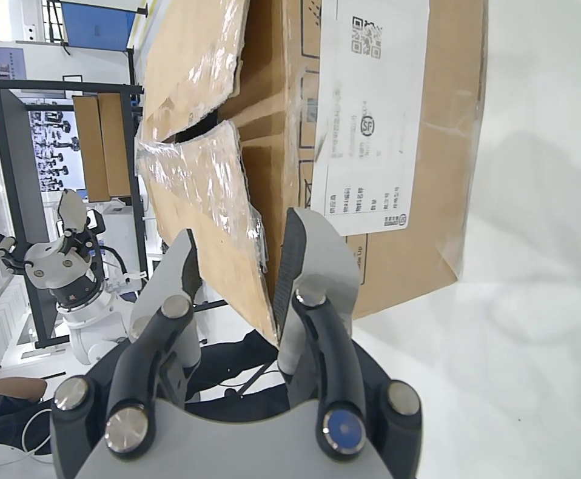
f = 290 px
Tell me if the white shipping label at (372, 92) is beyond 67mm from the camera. yep
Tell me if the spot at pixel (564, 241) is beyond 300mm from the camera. nope
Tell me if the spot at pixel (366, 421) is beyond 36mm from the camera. yep
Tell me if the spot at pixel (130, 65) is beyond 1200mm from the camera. yep
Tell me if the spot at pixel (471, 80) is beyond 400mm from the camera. nope
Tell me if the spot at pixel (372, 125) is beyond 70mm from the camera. yep
